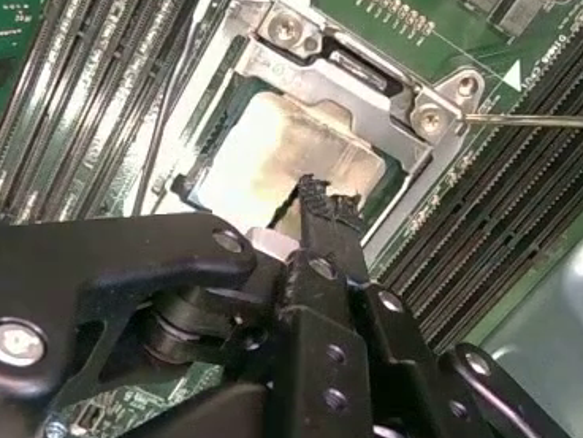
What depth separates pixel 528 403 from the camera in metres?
0.113

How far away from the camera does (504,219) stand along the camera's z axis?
0.637 feet

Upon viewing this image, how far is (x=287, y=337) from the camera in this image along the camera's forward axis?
92 mm

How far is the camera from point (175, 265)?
9.9 cm

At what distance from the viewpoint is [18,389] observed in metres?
0.063

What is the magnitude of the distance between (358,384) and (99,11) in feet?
0.398

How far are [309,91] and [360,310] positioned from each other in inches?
2.71

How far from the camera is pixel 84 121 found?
0.175m

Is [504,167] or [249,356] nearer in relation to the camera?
[249,356]

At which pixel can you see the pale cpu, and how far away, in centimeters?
[292, 146], 17.5 centimeters

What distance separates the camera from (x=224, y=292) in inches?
4.22

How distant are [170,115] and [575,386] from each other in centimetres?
13.7

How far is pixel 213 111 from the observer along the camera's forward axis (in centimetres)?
17.4

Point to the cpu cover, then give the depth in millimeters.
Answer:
(323,51), 169 millimeters

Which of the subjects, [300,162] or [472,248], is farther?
[472,248]

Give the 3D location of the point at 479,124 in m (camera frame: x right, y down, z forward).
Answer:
(0.053, -0.026, 0.181)

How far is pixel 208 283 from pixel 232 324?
10 millimetres

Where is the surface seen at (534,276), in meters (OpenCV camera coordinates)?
(0.079, 0.019, 0.205)

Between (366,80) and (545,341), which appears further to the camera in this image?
(545,341)
